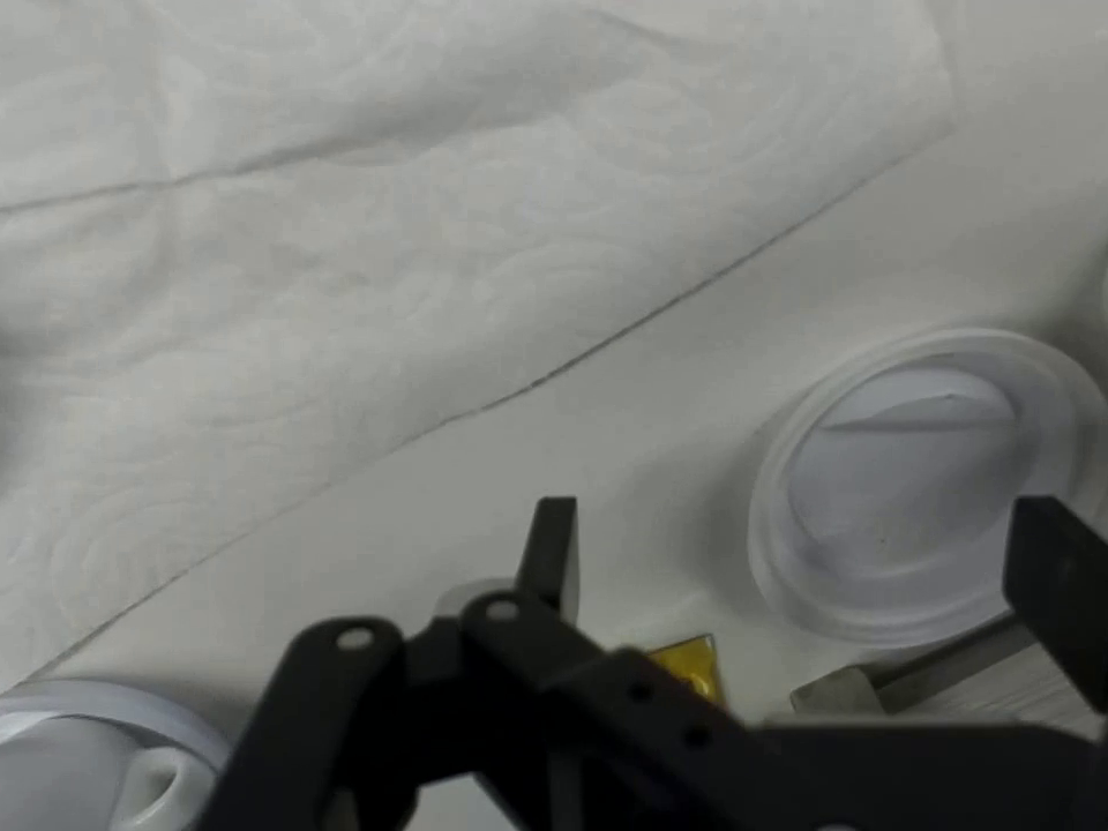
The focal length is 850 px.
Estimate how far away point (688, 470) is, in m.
0.21
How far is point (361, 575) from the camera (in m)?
0.21
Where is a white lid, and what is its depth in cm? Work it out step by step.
Location: (953, 425)
Edges: (796, 622), (1048, 346)
Span in the image = sqrt((1048 - 796)^2 + (622 - 346)^2) = 374 px
True span ≈ 9.9 cm
Depth = focal length * true span / span in the image = 850 * 9.9 / 374 = 22.5 cm
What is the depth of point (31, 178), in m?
0.15
